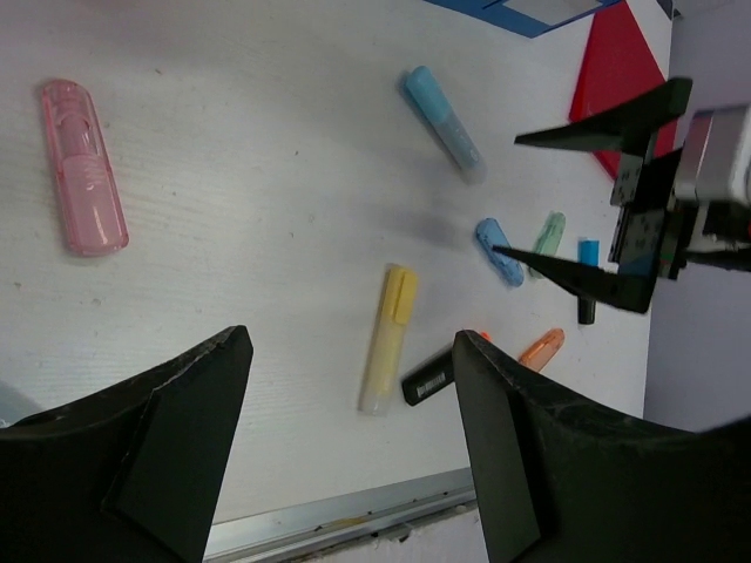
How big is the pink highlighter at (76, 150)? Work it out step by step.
Actual size ≈ 8.6 cm
Endpoints: (60, 80), (101, 254)
Size in the image = √((101 − 60)² + (254 − 80)²) = 179 px
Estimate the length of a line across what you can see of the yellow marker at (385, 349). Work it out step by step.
Actual size ≈ 11.6 cm
Endpoints: (371, 413), (405, 268)
Size in the image = √((405 − 371)² + (413 − 268)²) = 149 px
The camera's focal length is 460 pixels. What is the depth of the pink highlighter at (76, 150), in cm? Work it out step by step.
Distance from the camera = focal length × actual size ÷ size in the image = 460 × 8.6 ÷ 179 = 22.1 cm
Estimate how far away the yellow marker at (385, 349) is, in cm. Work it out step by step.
Distance from the camera = focal length × actual size ÷ size in the image = 460 × 11.6 ÷ 149 = 35.8 cm
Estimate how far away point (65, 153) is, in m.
0.221
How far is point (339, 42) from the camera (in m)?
0.332
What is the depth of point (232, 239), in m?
0.287
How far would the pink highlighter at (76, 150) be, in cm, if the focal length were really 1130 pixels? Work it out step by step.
Distance from the camera = focal length × actual size ÷ size in the image = 1130 × 8.6 ÷ 179 = 54.3 cm
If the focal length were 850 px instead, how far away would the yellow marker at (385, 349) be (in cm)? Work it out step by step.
Distance from the camera = focal length × actual size ÷ size in the image = 850 × 11.6 ÷ 149 = 66.2 cm
